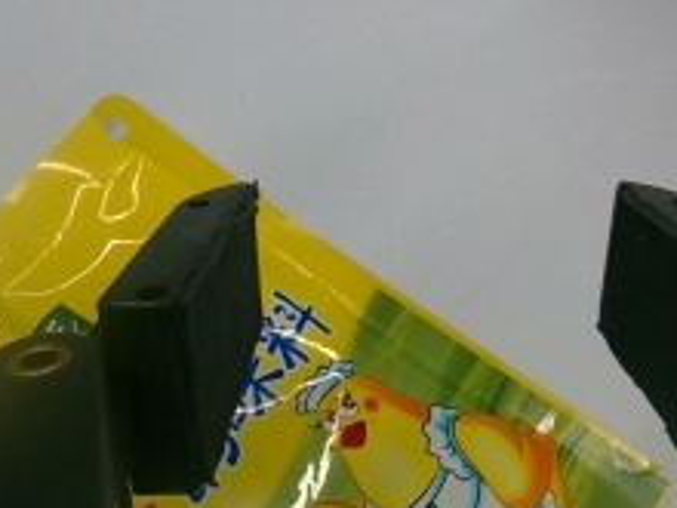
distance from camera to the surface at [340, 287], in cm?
About 19.6 centimeters from the camera.
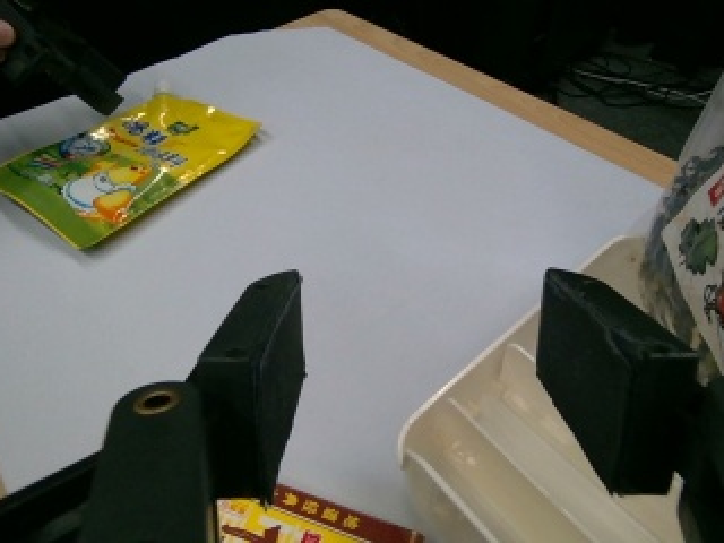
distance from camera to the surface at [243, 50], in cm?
About 61.2 centimeters from the camera.
